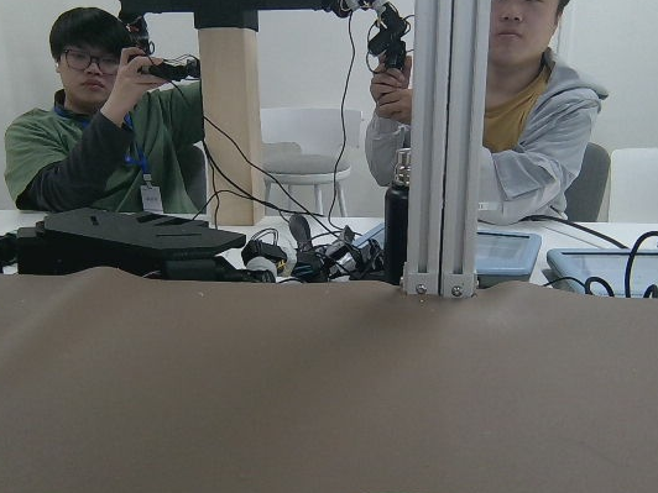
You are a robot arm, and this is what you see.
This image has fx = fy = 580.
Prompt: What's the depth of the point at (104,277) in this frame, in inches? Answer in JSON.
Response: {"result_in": 23.0}

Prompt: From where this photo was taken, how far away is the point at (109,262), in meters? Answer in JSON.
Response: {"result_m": 0.657}

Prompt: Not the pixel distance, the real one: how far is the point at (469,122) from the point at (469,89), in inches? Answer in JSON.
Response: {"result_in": 1.1}

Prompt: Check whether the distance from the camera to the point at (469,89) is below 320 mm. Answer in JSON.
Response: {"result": false}

